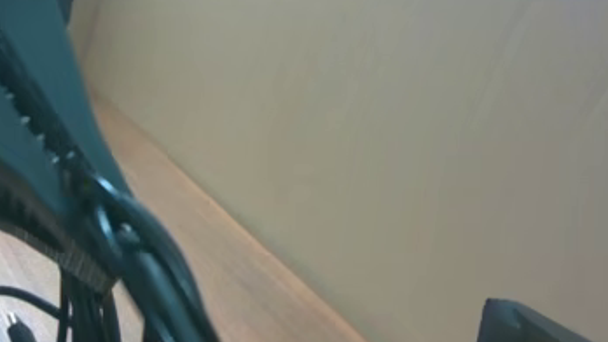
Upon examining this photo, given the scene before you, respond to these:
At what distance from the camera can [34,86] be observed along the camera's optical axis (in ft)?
0.430

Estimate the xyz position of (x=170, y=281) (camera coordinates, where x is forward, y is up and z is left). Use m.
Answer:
(0.121, -0.024, 0.029)

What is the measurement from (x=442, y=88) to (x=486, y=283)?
8.44 inches

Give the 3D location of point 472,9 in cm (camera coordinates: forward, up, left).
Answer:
(61.9, 17.2, -17.6)

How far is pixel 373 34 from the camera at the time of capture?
0.693 meters

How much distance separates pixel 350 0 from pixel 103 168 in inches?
24.33

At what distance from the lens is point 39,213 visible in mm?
132

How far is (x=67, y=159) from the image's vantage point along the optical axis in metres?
0.133

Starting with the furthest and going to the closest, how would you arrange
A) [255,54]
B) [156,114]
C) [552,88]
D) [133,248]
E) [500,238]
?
[156,114], [255,54], [500,238], [552,88], [133,248]

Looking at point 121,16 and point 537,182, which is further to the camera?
point 121,16

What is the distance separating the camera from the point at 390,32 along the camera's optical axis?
679 millimetres

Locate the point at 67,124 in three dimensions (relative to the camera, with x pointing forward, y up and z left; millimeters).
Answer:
(133, 11, 59)

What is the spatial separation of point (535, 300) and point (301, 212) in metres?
0.297

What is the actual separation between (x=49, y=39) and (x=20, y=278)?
51.6cm

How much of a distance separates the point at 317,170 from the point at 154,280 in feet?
2.132

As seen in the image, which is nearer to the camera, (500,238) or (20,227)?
(20,227)

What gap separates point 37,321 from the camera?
0.533 m

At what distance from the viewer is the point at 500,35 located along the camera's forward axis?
60.7 centimetres

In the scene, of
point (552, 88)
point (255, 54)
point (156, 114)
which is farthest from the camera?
point (156, 114)

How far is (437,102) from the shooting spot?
25.85 inches

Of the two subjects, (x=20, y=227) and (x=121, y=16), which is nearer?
(x=20, y=227)

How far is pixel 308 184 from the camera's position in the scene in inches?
30.66

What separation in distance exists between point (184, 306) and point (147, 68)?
0.903m
